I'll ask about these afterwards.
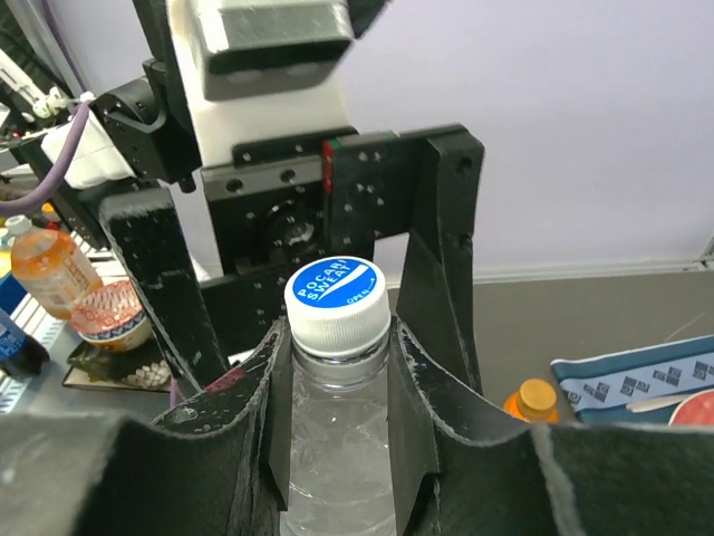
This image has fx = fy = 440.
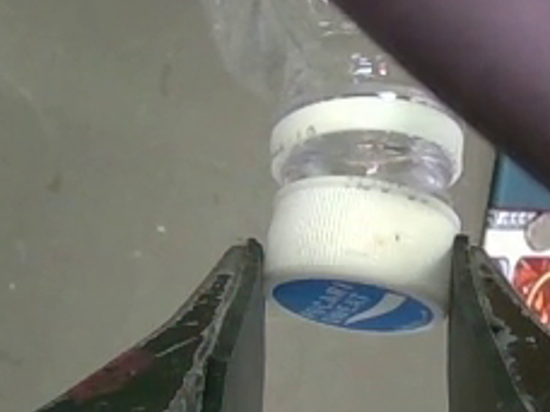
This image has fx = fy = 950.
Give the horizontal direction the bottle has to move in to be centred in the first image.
right
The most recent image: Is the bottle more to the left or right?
right
